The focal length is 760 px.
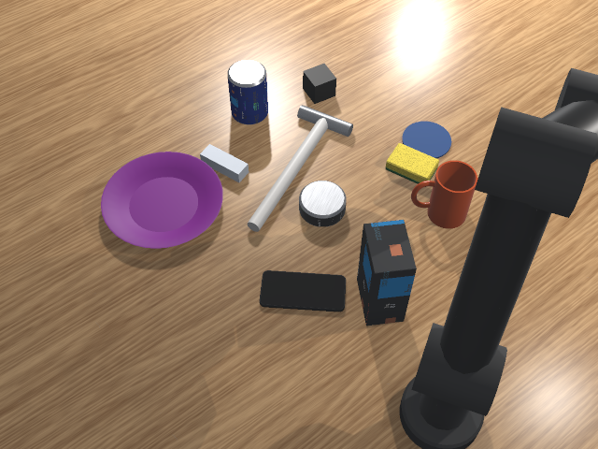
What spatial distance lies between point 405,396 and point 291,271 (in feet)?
0.980

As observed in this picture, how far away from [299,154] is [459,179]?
300 mm

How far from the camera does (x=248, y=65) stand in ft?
4.717

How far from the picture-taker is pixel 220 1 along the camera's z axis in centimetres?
171.4

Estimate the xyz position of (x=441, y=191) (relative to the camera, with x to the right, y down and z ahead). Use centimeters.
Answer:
(24.3, -5.7, 128.4)

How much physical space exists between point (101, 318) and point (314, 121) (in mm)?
555

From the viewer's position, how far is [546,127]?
0.779 metres

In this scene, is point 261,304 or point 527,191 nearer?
point 527,191

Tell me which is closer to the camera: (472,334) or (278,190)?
(472,334)

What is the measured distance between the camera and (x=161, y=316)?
4.107 feet

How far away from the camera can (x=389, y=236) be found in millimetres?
1144

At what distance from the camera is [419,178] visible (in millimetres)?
1397

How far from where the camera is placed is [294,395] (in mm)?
1173

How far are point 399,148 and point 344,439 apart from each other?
22.29 inches

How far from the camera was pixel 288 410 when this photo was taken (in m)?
1.159

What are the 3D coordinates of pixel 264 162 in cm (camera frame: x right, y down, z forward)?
(-6.5, -11.9, 144.3)

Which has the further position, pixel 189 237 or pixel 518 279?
pixel 189 237
